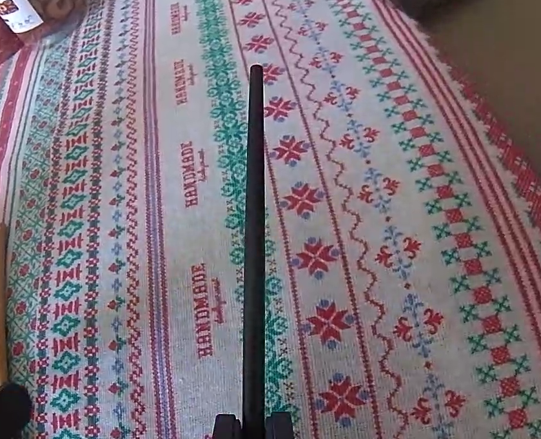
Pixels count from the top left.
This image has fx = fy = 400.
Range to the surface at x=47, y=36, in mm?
337 mm.
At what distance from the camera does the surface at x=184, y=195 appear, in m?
0.223 m.
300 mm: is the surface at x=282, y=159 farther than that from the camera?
No.
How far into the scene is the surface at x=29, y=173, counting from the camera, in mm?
268 mm.
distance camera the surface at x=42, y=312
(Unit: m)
0.211 m.
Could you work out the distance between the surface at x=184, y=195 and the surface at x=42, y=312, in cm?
9.1 cm.
